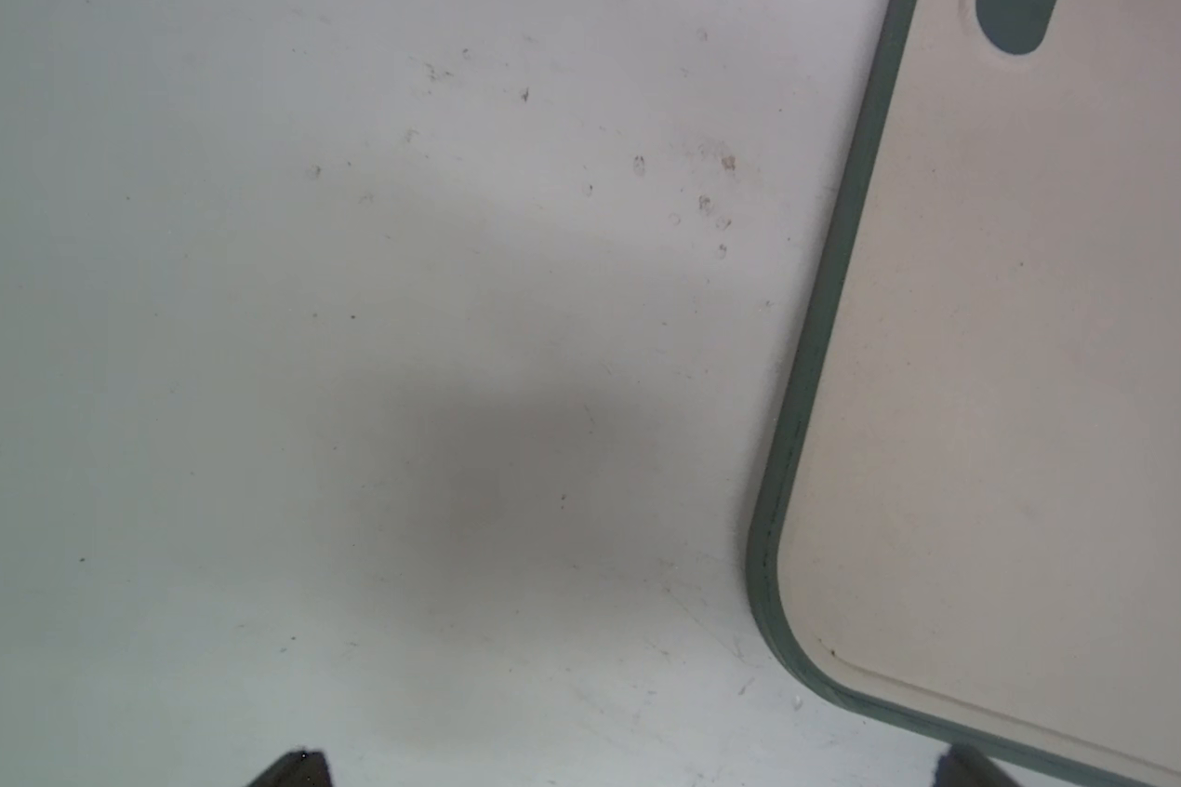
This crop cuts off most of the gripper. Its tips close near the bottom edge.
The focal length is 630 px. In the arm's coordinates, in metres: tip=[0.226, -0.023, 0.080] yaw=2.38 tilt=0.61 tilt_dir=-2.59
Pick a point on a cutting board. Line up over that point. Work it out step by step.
Cutting board: at (1142, 537)
Where the gripper would land: (590, 661)
Gap right in the picture ~ 0.169 m
Gap up in the picture ~ 0.029 m
Picture right, in the arm's axes = (cos(yaw), sin(yaw)) = (cos(2.38), sin(2.38)) = (-0.724, 0.690)
Picture up, in the arm's axes = (-sin(yaw), cos(yaw)) = (-0.690, -0.724)
Move = gap right * picture right + gap up * picture up = 0.169 * (-0.724, 0.690) + 0.029 * (-0.690, -0.724) = (-0.142, 0.096) m
New position = tip + move = (0.226, -0.023) + (-0.142, 0.096) = (0.084, 0.073) m
Distance to move = sqrt((-0.142)**2 + 0.096**2) = 0.171 m
Lined up before the move (within 0.02 m)? 0.171 >= 0.02, so no
